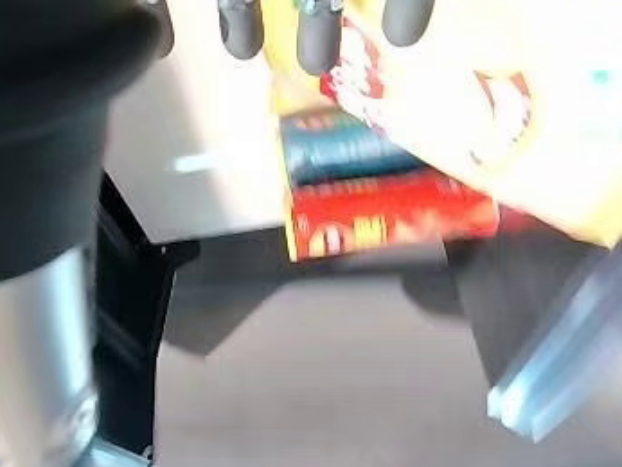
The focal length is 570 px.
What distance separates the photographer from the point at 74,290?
0.064 meters

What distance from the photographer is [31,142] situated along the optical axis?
4.9 cm

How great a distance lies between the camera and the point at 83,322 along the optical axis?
7.0 centimetres

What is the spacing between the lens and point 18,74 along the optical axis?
0.045 meters

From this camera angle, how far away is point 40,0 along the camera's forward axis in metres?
0.043

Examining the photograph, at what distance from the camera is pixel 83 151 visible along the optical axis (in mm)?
55

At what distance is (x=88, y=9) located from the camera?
47 mm

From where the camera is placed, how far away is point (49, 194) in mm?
54
